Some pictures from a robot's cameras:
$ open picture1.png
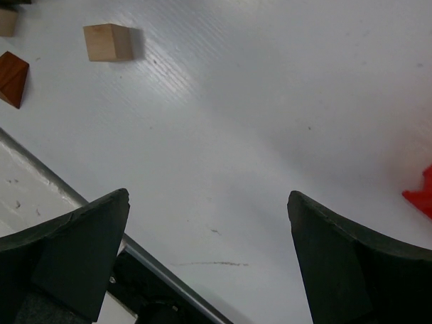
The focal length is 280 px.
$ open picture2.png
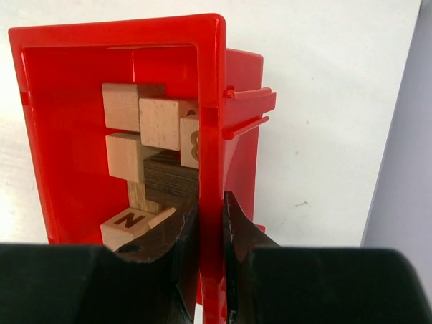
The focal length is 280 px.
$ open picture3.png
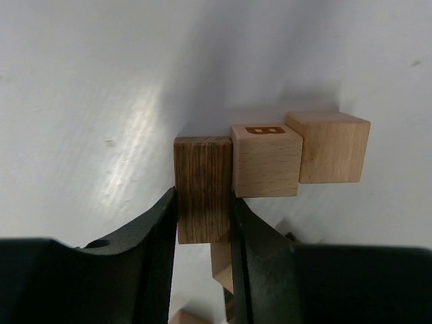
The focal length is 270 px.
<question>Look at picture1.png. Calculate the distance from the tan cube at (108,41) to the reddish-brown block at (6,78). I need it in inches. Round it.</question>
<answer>5 inches</answer>
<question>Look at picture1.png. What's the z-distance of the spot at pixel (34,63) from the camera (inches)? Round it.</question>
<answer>12 inches</answer>
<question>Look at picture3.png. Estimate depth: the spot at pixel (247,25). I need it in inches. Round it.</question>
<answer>5 inches</answer>
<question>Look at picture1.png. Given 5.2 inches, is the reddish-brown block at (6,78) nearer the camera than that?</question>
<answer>no</answer>
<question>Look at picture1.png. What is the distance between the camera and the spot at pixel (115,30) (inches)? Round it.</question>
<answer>10 inches</answer>
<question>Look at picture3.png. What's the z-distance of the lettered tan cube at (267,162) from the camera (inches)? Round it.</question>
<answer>5 inches</answer>
